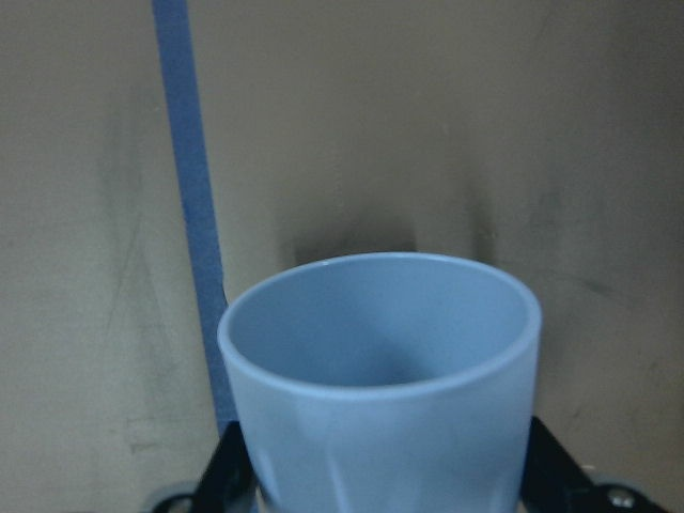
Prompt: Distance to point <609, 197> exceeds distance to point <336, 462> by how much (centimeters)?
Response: 5.6

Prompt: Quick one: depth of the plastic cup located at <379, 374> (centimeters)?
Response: 16.9

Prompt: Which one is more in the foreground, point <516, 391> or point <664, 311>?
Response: point <516, 391>

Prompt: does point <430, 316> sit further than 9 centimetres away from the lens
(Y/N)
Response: Y

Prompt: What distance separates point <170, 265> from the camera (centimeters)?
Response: 16.4

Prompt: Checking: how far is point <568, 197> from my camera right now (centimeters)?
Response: 16.2

